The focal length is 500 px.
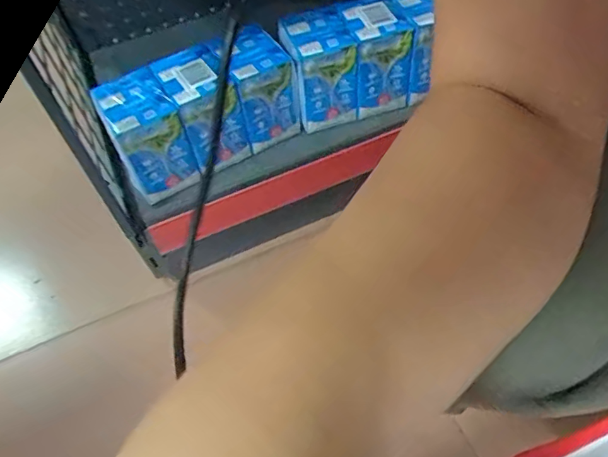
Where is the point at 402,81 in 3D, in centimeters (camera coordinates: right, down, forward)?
(11.5, -17.3, 58.5)

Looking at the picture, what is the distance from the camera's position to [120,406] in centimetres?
68.7

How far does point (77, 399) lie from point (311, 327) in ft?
1.097

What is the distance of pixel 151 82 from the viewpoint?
19.71 inches

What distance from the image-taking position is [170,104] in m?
0.493

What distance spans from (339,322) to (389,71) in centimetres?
38.1

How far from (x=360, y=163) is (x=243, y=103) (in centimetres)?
16.7

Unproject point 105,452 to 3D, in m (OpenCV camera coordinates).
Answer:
(-0.262, 0.296, 0.656)

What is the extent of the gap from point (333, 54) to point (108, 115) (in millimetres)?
239

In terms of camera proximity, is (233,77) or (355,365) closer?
(233,77)

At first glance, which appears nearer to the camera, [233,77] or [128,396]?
[233,77]

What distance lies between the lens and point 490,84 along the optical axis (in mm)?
193

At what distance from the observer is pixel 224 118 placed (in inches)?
20.92

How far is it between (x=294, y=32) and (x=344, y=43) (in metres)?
0.054

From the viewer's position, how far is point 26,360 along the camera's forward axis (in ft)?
2.063

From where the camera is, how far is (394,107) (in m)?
0.614

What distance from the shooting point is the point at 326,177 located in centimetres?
59.9

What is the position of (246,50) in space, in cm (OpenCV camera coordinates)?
(-6.0, -18.6, 52.1)

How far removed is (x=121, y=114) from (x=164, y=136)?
0.046 meters

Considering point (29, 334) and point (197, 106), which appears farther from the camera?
point (29, 334)

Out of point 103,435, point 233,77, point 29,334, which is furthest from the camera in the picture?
point 29,334

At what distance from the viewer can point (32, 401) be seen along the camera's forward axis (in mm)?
641

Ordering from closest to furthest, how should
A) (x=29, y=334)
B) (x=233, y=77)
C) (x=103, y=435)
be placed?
(x=233, y=77)
(x=103, y=435)
(x=29, y=334)
